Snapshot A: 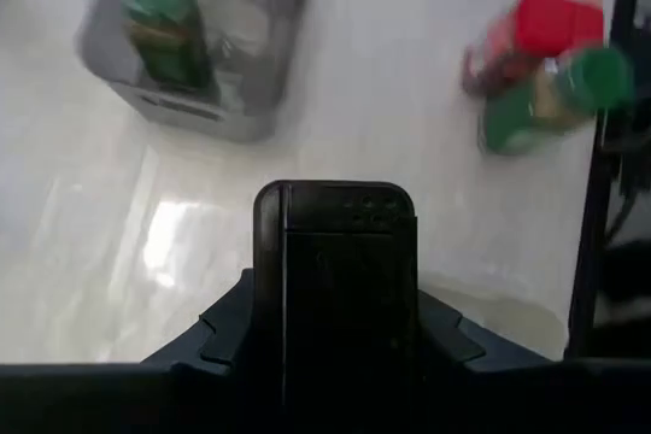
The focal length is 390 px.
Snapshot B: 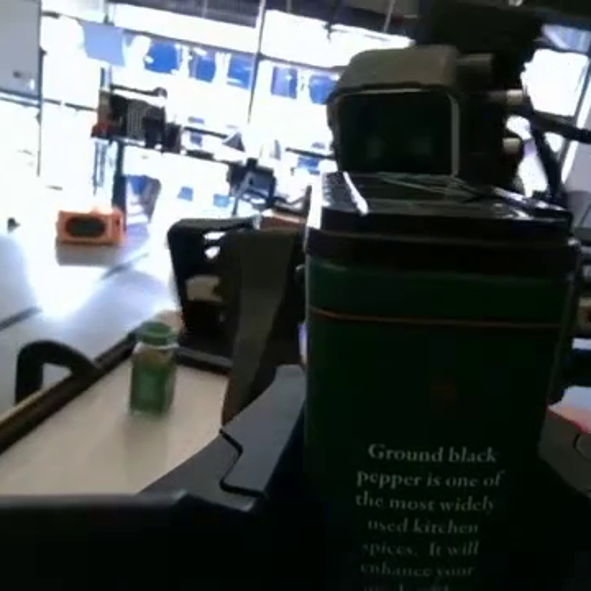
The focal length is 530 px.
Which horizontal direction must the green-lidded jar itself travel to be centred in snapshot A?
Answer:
left
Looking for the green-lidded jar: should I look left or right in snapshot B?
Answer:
left
